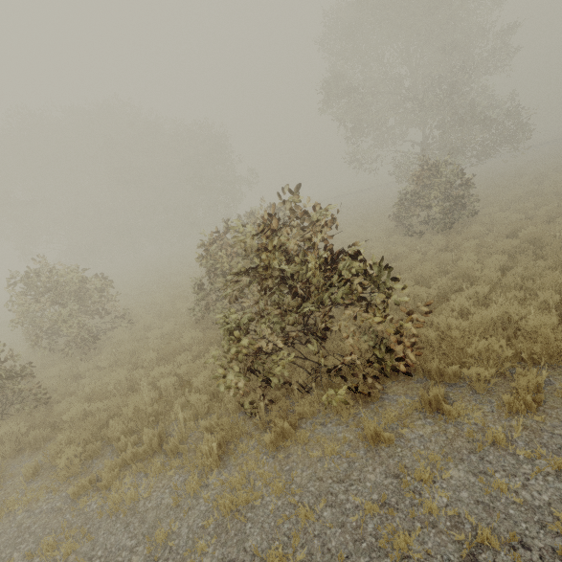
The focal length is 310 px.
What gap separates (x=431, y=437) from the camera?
14.6ft

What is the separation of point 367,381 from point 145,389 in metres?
5.37

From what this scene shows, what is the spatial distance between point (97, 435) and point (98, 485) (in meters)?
1.64

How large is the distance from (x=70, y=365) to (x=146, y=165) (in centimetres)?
2788

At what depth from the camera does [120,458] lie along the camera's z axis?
17.3 feet

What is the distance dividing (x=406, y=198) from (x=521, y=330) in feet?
28.3

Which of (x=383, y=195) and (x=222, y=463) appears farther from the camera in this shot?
(x=383, y=195)

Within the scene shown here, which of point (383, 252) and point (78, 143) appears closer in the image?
point (383, 252)

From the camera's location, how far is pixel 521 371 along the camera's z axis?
501cm

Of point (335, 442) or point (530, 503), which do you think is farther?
point (335, 442)

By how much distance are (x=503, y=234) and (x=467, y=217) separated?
2306mm

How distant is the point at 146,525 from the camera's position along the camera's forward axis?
4.20 m

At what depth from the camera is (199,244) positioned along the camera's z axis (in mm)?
9498

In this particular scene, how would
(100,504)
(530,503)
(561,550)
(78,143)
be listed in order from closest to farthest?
(561,550) < (530,503) < (100,504) < (78,143)

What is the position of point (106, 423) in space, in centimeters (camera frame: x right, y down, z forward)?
(-392, 320, 677)

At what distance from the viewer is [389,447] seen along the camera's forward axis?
4444 millimetres

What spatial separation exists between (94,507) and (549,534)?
5.83 metres

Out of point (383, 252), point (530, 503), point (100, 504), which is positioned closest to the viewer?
point (530, 503)

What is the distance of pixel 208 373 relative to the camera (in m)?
7.09

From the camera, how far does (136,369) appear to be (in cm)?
917

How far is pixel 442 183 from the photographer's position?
12860 millimetres
